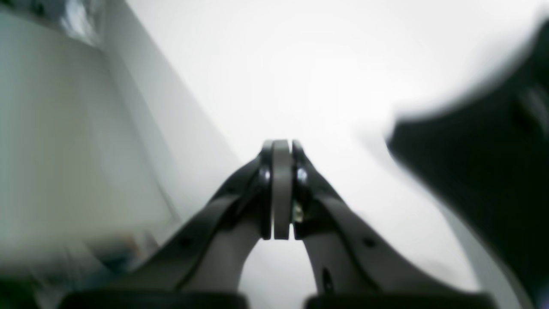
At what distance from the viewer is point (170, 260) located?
0.057m

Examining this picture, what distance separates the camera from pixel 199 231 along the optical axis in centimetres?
6.6

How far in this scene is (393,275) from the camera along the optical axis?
0.178 feet

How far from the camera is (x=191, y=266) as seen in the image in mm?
55
